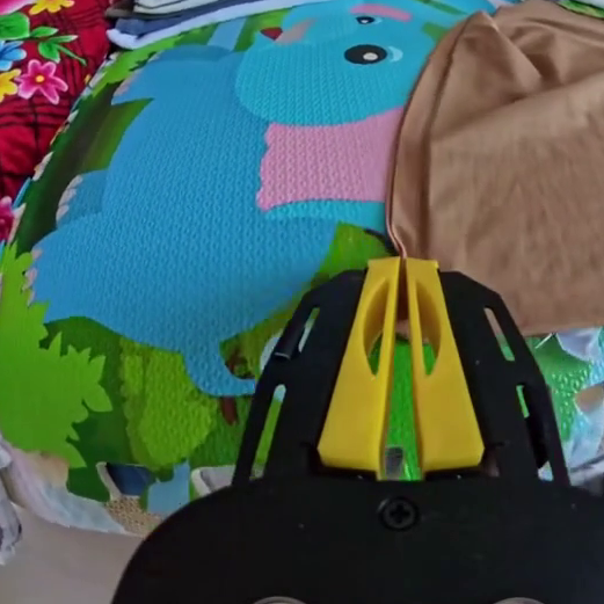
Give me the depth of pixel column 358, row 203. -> ~24.3 cm
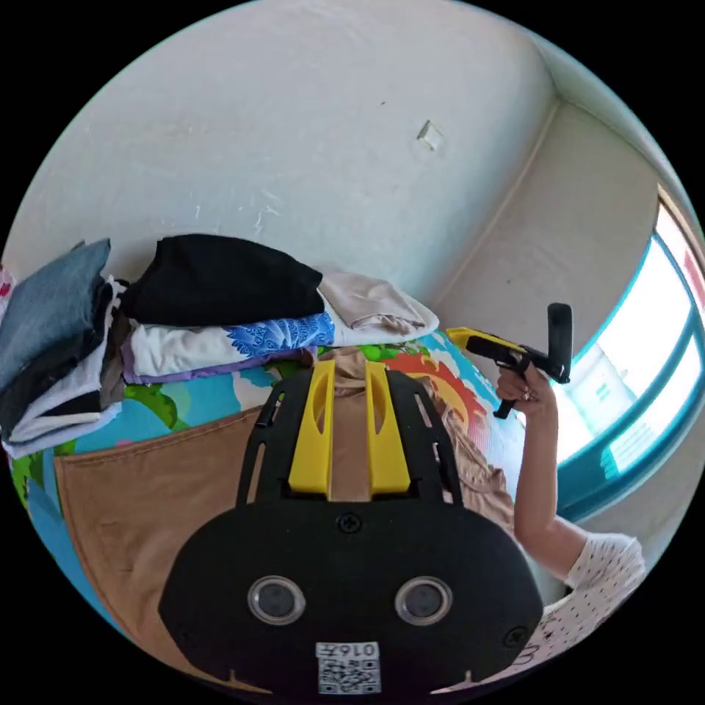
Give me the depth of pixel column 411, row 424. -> ~8.1 cm
